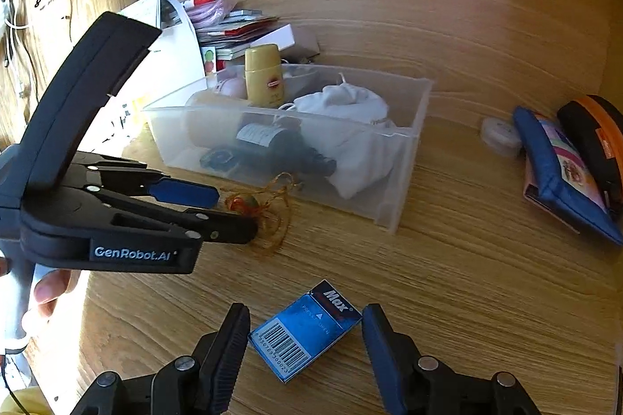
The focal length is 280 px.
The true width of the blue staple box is 26 millimetres.
